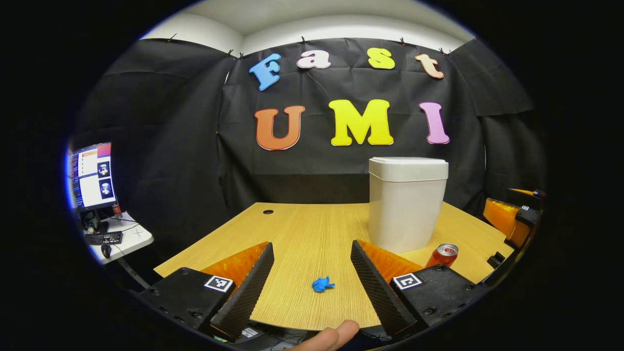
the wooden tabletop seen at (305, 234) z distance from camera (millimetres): 496
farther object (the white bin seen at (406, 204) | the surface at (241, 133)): surface at (241, 133)
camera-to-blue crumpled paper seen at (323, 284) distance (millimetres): 241
